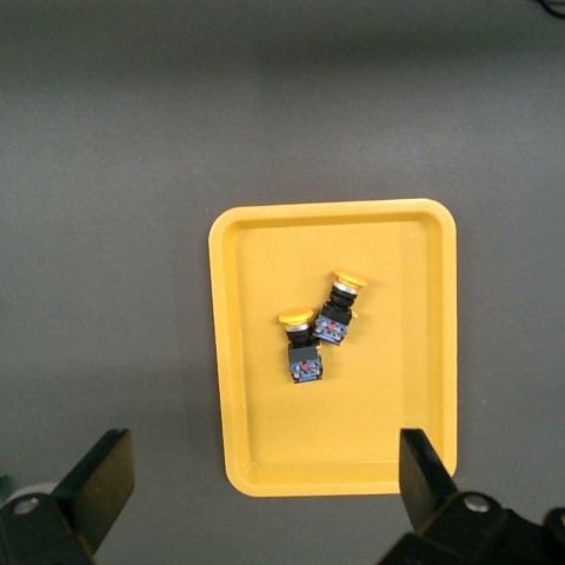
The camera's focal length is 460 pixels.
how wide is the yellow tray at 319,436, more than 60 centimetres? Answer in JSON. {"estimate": false}
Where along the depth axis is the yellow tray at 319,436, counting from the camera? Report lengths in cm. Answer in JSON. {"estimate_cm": 55.2}
